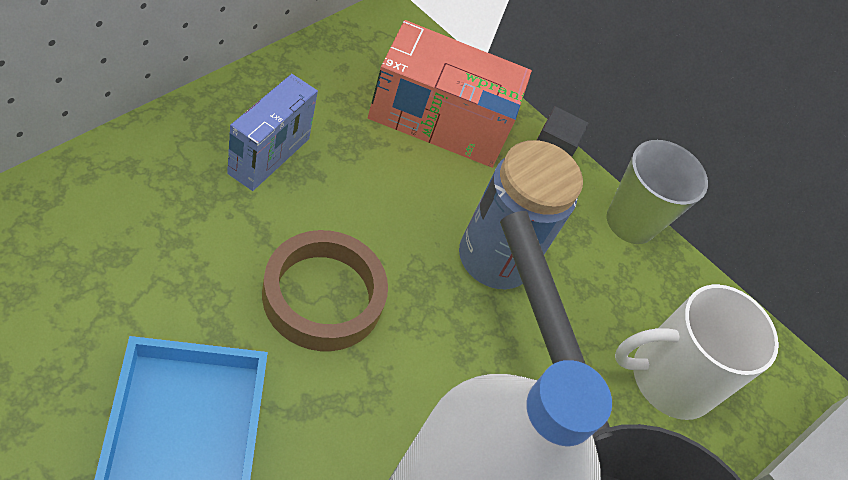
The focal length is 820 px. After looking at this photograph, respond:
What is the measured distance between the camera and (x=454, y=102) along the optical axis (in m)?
0.74

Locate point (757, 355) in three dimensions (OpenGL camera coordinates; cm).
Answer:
(26.8, -9.3, -65.9)

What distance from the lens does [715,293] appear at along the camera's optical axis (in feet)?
2.18

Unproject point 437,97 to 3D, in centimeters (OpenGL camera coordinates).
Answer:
(1.2, 12.9, -74.4)

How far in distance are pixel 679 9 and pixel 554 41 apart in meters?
0.21

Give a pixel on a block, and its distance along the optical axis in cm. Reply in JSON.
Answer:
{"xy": [563, 130], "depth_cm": 79.2}

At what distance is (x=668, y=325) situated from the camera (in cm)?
66.0

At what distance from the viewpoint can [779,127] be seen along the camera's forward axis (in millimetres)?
1021

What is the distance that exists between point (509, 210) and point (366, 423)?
0.20 m

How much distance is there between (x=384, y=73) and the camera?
0.74 m

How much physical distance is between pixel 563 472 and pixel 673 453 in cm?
28.2

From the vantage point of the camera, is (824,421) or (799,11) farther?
(799,11)

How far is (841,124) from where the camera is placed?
96.3 centimetres

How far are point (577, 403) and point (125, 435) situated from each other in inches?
14.89

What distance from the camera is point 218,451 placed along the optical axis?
0.58 metres

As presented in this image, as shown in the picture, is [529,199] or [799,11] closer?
[529,199]

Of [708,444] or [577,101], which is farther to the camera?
[577,101]

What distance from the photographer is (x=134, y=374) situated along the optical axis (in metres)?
0.60
